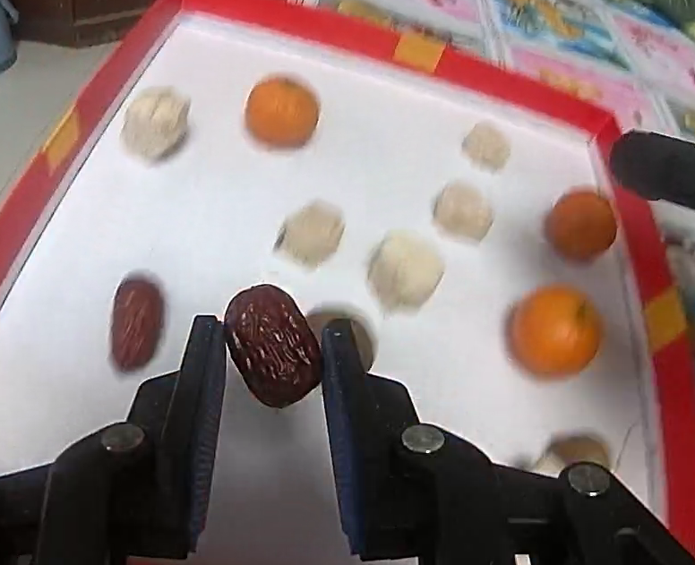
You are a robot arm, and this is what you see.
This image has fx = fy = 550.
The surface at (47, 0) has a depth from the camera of 124 centimetres.
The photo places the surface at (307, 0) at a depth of 32 centimetres.
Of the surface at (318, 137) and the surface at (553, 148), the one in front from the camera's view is the surface at (318, 137).
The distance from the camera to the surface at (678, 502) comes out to 18 centimetres.
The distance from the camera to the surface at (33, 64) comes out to 131 centimetres.
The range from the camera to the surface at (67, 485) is 7 centimetres.
